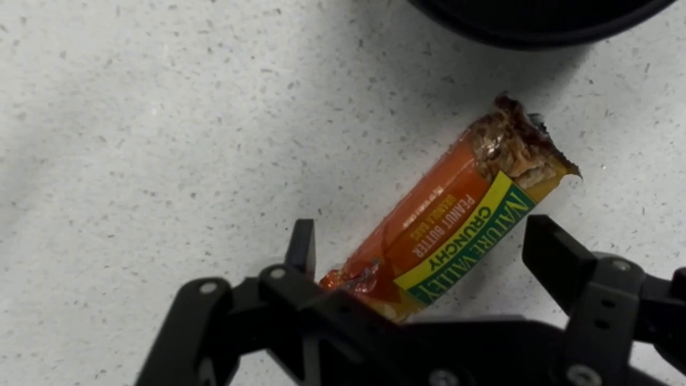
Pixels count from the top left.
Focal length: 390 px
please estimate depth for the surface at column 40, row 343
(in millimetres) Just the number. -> 195
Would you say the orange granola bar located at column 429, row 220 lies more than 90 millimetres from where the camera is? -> yes
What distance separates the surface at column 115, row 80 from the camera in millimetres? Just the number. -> 158
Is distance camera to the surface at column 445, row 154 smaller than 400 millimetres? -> yes
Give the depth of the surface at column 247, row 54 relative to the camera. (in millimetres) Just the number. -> 160
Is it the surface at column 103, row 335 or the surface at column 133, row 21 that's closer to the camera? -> surface at column 133, row 21
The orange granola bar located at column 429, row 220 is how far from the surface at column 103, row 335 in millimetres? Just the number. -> 171
